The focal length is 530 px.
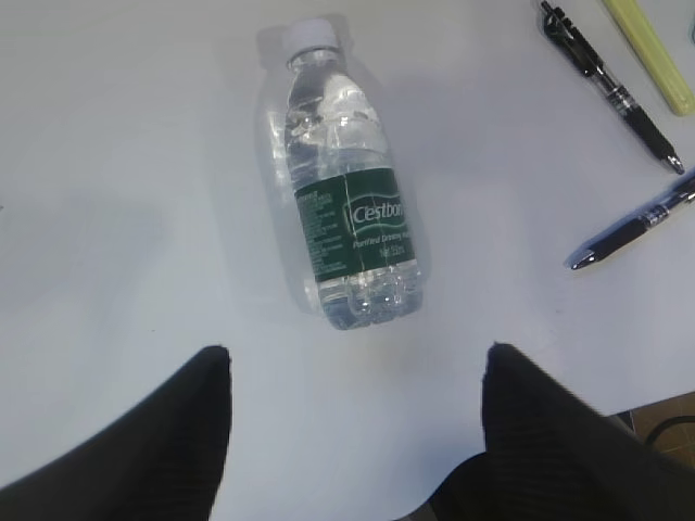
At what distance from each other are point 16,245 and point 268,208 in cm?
15.0

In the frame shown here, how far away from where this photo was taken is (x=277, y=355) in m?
0.332

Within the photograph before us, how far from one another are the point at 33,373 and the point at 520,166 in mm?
328

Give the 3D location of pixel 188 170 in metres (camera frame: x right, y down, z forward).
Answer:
(-0.099, -0.045, 0.334)

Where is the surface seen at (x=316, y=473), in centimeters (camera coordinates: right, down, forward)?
(-1.9, 14.2, 33.0)

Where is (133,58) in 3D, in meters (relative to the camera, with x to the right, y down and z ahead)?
(-0.133, -0.115, 0.334)

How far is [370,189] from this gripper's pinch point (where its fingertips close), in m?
0.175

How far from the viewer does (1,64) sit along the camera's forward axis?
1.074 ft

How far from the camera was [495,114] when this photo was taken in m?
0.352

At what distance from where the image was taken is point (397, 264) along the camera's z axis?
11.27 inches

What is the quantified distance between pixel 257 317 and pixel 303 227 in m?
0.069

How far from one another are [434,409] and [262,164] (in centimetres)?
19.0

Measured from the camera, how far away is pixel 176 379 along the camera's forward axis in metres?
0.100

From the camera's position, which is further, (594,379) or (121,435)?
(594,379)

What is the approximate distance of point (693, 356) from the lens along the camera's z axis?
356 mm

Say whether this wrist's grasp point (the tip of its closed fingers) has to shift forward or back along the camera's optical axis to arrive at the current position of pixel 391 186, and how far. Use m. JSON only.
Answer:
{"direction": "forward", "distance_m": 0.174}

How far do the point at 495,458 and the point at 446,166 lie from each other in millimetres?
257

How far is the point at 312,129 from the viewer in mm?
293

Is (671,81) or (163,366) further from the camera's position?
(671,81)

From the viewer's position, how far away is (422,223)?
0.344 meters

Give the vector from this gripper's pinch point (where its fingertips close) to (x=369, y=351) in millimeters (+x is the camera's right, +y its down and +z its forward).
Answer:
(12, 37, 217)

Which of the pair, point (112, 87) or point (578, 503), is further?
point (112, 87)

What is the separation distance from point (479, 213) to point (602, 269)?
8.9 centimetres

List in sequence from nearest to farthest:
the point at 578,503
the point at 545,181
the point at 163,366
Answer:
the point at 578,503, the point at 163,366, the point at 545,181

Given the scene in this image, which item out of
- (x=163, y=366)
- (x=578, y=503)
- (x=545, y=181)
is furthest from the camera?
(x=545, y=181)

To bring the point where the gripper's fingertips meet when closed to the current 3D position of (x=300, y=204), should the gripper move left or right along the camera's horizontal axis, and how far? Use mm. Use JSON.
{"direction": "left", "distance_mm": 29}

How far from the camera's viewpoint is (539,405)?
9.1 centimetres
